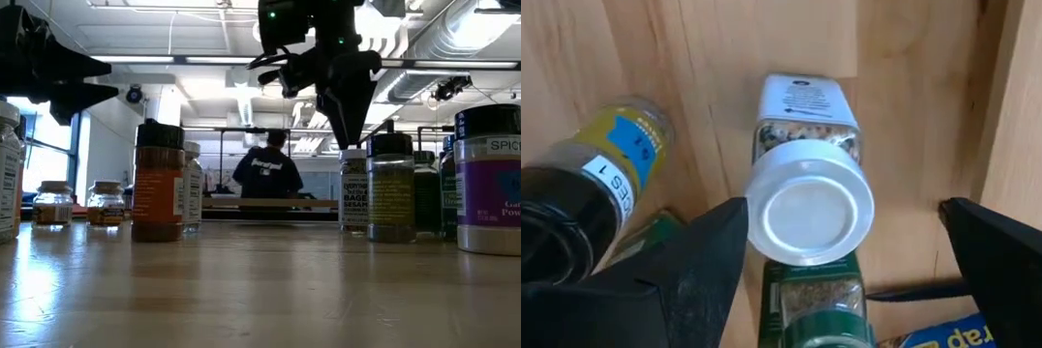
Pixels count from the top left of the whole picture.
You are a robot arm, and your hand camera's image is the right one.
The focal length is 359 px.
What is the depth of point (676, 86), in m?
0.20
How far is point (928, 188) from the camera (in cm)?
24.8
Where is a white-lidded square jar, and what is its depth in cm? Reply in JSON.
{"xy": [809, 207], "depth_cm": 11.6}
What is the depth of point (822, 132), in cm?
13.4
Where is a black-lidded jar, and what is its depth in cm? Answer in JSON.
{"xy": [556, 210], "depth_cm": 12.2}
